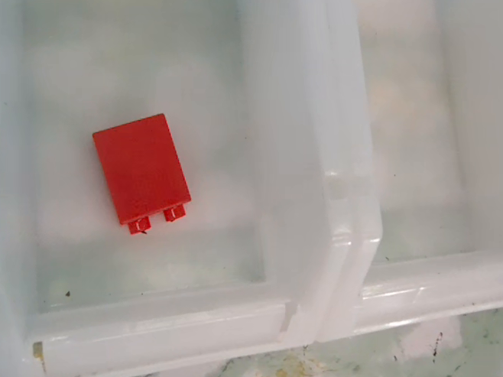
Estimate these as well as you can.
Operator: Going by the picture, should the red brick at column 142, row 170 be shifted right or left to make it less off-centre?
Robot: right
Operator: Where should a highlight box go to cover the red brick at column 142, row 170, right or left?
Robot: left
